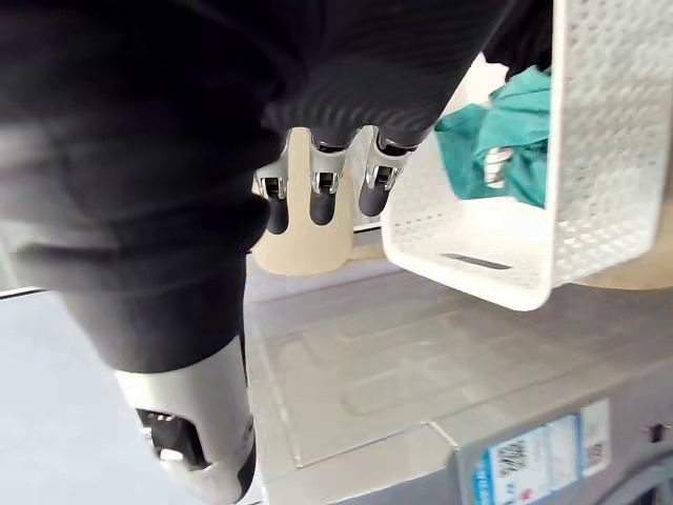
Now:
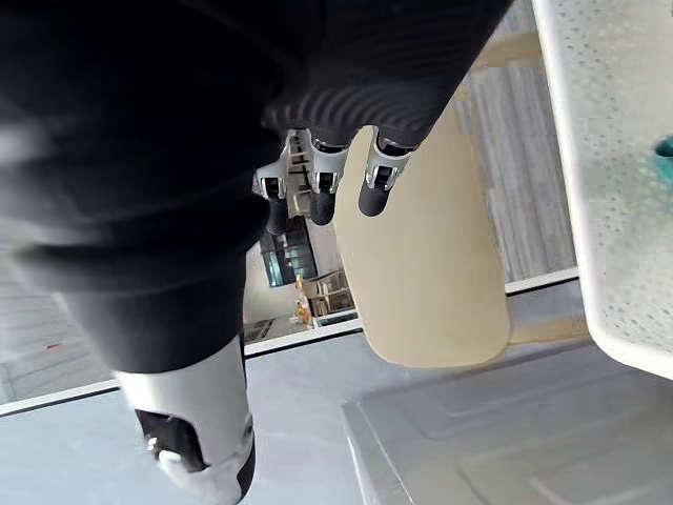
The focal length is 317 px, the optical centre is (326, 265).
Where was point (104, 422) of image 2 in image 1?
[31, 327]
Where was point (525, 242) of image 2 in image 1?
hidden
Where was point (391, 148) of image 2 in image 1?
on the gripper
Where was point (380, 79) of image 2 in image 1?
on the gripper
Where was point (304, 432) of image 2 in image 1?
hidden
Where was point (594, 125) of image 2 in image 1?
hidden
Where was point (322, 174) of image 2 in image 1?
on the gripper
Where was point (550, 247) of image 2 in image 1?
hidden
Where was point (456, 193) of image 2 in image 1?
hidden
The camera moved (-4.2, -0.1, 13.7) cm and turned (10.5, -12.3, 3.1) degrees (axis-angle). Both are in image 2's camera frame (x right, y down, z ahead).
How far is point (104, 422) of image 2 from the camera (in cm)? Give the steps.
Same point in image 1: (31, 327)
Lens distortion: small
With the camera's turn undone = (31, 327) rotated by (-10.5, 12.3, -3.1) degrees = (132, 388)
Parallax in y = 388 - 422 = -34 px
Pixels from centre = 388 - 265 = 123 px
Depth = (focal length * move down - pixels from centre * move ahead) / parallax = (317 * (-0.1) - 123 * 13.7) / (-34) = (-31.7 - 1685.1) / (-34) = -1716.8 / (-34) = 50.5 cm
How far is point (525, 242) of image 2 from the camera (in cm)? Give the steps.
Same point in image 1: hidden, so can't triangulate
Depth ~ 105.2 cm
